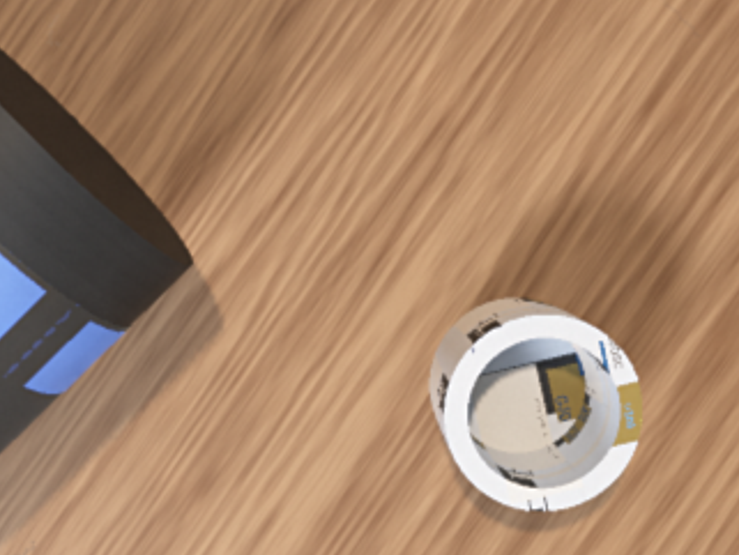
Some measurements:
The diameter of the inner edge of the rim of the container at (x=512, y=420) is 2.8 cm.
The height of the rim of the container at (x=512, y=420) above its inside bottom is 2.3 cm.
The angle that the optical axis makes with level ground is 81 deg.
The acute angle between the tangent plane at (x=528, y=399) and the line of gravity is 90 deg.
